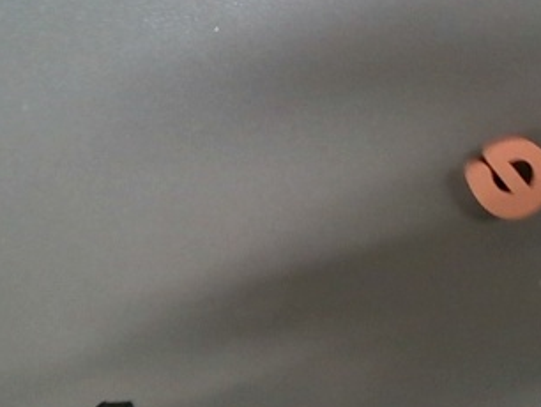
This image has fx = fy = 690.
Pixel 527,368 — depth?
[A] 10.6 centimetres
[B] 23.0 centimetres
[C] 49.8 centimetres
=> B
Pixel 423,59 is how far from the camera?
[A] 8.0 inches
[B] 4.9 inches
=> A
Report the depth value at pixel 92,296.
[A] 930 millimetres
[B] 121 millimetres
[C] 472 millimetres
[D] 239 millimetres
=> D
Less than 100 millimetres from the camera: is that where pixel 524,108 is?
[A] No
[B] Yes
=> A
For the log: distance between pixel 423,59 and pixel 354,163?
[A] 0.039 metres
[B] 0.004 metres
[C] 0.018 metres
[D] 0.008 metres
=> A
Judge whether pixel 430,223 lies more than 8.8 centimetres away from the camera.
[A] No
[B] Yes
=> B
